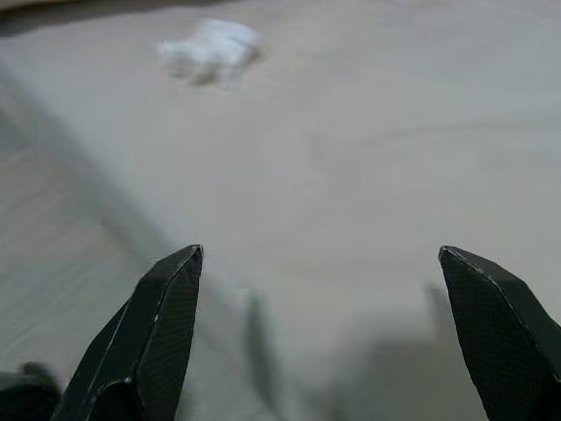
Give me the range from the camera to the spot at pixel (391,374).
[A] 5.1 inches
[B] 7.4 inches
A
How far is the spot at pixel (294,66) to the tissue @ (208,50)?
[A] 2.6 inches
[B] 1.4 inches
A
Depth to the tissue @ (208,50), please.
[A] 18.5 inches
[B] 10.9 inches
[C] 31.5 inches
B
Pick the nearer of the spot at pixel (532,376) and the spot at pixel (354,86).
[A] the spot at pixel (532,376)
[B] the spot at pixel (354,86)
A
Camera distance of the spot at pixel (363,111)?
[A] 8.4 inches
[B] 18.3 inches
[C] 12.4 inches
A
